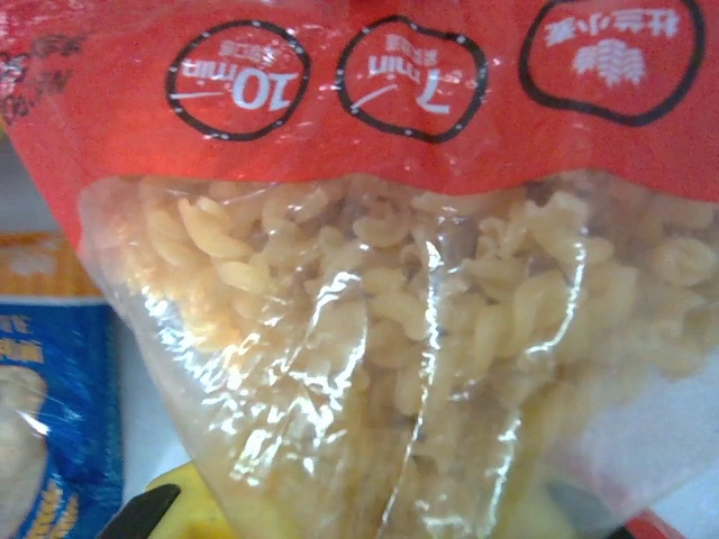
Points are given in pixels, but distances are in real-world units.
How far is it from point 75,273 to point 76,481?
14.2cm

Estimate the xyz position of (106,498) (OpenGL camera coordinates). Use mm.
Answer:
(-177, -162, -311)

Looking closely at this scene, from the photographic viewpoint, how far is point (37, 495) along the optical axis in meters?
0.286

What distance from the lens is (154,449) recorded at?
12.64 inches

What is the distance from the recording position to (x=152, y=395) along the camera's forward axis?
0.322 meters

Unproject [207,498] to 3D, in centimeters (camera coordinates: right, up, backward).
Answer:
(-2.0, -3.1, -6.0)

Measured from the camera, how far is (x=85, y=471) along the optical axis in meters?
0.298

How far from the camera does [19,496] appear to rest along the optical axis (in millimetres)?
286

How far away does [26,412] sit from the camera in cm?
29.2

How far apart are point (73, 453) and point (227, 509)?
30.3cm

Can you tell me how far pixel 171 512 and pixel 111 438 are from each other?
11.96 inches

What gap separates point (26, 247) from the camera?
0.291m

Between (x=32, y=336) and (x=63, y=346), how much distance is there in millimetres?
21

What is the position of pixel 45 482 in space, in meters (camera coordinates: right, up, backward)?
(-0.203, -0.139, -0.288)

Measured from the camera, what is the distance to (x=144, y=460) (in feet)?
1.056

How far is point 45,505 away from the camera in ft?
0.932
